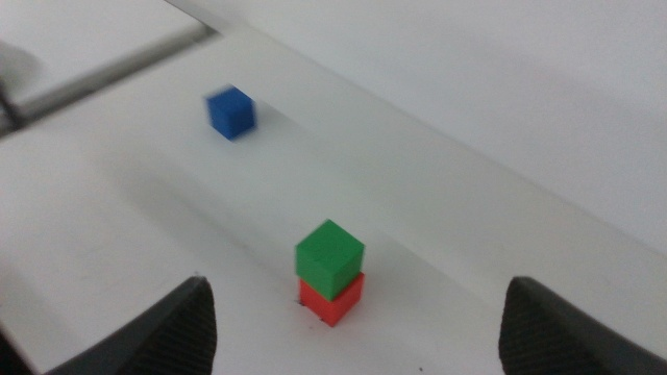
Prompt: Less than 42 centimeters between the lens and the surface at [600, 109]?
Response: No.

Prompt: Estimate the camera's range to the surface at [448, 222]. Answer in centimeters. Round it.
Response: 63 centimeters.

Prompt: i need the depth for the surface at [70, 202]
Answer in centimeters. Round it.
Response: 60 centimeters.

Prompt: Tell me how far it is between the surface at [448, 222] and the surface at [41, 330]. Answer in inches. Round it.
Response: 19 inches.

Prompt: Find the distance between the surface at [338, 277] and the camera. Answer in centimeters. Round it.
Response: 45 centimeters.

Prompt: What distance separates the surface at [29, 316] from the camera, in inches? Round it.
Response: 20 inches.

